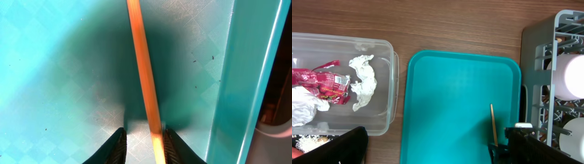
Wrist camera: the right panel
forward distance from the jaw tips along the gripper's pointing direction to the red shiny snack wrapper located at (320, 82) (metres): 0.24
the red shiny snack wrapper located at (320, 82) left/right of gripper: left
